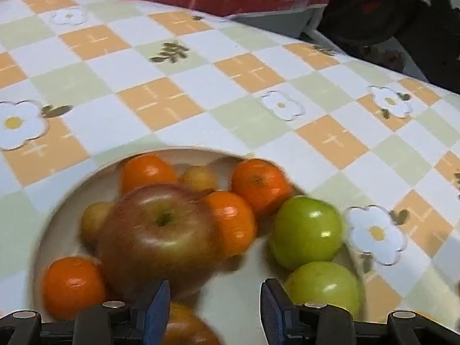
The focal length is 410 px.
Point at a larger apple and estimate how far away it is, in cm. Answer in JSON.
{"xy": [159, 232], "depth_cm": 18.7}
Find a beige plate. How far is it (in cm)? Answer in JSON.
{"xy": [228, 298], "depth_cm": 23.9}
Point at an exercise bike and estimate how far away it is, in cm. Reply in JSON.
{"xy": [374, 5], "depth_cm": 124.0}
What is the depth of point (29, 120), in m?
0.294
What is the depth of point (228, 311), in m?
0.234
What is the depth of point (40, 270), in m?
0.202
